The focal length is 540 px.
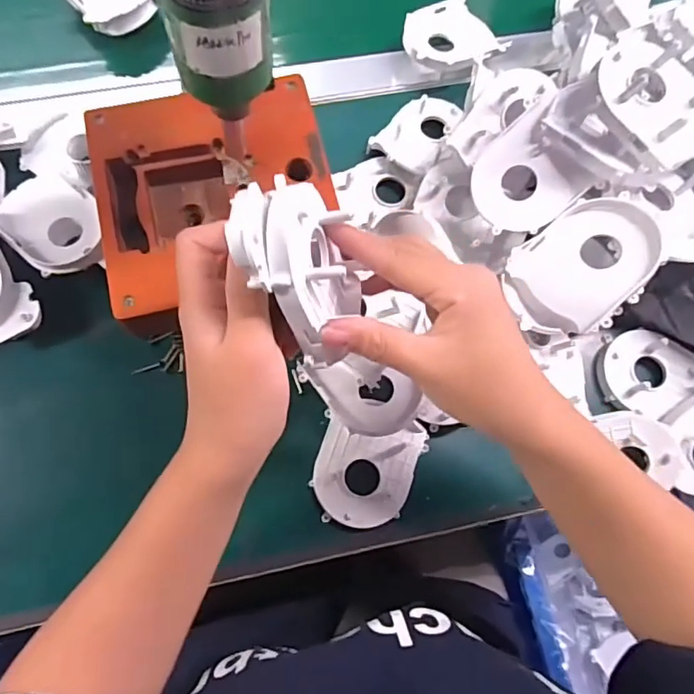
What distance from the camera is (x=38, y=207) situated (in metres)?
0.379

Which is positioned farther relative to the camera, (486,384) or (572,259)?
(572,259)

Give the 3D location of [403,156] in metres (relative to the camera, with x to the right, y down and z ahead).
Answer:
(0.044, -0.150, 0.425)

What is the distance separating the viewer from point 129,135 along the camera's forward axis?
0.348 m

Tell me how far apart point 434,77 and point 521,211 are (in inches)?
6.73

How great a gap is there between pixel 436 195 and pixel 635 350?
18.4 centimetres

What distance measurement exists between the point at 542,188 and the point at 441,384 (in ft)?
0.618

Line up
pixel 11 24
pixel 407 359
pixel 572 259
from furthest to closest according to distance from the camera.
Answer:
pixel 11 24 > pixel 572 259 > pixel 407 359

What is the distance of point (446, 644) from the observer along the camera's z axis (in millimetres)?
287

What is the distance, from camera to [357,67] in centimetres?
48.0

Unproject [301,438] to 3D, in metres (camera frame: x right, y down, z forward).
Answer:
(-0.032, 0.062, 0.372)

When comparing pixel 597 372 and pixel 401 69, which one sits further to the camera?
pixel 401 69

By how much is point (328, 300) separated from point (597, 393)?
0.814 ft

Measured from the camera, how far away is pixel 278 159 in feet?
1.167

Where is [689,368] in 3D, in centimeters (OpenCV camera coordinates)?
(24.6, 1.5, 40.3)

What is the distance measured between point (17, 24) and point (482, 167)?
408mm

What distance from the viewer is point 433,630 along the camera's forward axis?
30.0 cm

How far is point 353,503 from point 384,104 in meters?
0.349

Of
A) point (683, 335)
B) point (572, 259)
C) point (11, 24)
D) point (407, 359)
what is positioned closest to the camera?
point (407, 359)

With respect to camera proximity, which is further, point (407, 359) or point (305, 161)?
point (305, 161)

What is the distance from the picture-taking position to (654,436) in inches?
14.55

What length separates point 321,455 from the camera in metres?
0.368

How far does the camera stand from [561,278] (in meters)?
0.353
